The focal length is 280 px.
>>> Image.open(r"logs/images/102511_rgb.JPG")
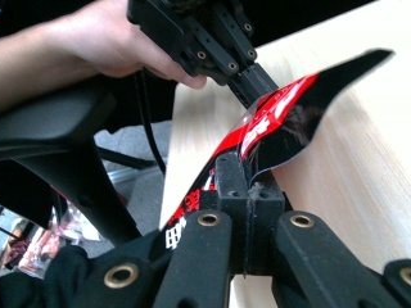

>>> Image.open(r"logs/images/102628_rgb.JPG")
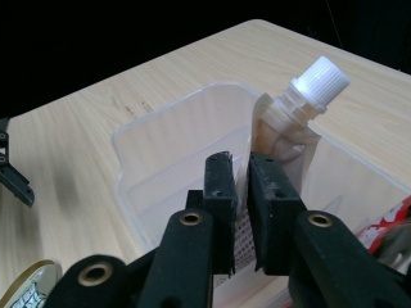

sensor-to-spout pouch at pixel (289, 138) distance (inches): 4.1
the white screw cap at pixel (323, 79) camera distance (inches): 4.3
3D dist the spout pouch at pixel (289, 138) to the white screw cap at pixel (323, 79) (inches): 1.1
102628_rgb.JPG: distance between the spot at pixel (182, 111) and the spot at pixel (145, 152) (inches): 2.0
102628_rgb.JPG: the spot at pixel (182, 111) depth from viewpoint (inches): 10.1
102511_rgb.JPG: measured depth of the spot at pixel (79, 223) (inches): 49.2
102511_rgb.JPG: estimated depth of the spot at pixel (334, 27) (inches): 12.0
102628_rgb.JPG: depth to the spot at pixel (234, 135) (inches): 10.0
